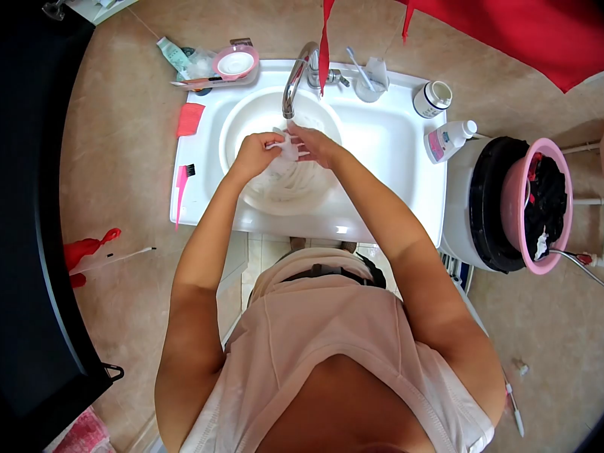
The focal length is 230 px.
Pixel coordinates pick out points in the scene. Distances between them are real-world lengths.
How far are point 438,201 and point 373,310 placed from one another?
450mm

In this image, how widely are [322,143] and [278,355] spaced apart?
1.212 feet

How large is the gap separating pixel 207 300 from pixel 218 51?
596mm

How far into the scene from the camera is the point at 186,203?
62.4cm

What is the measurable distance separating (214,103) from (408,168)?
24.25 inches

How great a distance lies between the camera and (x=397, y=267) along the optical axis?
34.4 cm

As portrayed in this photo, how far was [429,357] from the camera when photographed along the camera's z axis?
0.189 metres

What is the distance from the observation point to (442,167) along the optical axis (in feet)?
1.850

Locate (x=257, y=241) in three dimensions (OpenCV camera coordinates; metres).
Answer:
(-0.283, 0.097, 1.450)

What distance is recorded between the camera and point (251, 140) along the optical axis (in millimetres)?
407

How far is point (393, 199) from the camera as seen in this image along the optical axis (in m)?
0.365

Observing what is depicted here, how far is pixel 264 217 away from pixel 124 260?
39.2 centimetres

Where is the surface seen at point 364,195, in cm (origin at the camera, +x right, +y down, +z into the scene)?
(10.8, -5.4, 38.8)

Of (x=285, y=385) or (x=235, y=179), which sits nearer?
(x=285, y=385)

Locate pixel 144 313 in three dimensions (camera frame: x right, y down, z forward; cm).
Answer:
(-43.8, 24.7, 50.3)

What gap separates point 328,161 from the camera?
1.422 feet

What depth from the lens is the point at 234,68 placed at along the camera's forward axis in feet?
1.501

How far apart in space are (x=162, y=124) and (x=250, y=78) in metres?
0.276

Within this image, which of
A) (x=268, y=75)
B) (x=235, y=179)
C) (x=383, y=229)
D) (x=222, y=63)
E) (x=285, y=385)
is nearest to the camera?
(x=285, y=385)

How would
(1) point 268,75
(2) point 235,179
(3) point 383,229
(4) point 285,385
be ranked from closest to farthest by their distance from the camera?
(4) point 285,385
(3) point 383,229
(2) point 235,179
(1) point 268,75

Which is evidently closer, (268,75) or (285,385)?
(285,385)

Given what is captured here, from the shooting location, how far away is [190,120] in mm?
582

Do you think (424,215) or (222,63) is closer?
(222,63)
